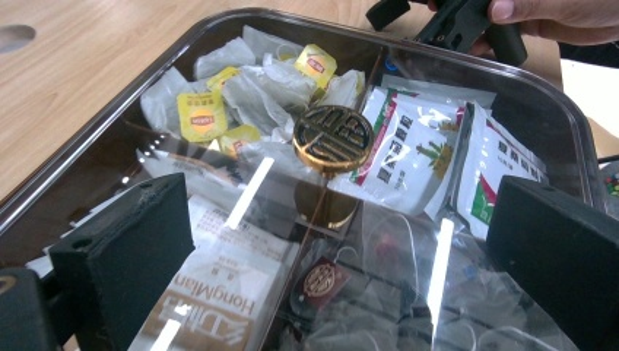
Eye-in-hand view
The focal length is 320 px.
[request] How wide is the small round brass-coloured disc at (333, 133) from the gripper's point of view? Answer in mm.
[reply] Best guess: 31 millimeters.
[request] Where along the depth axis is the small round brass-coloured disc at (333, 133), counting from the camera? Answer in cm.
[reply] That's 12.6 centimeters.
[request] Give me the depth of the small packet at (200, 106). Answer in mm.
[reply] Its depth is about 200 millimeters.
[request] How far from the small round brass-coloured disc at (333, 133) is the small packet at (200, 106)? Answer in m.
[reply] My estimate is 0.111 meters.
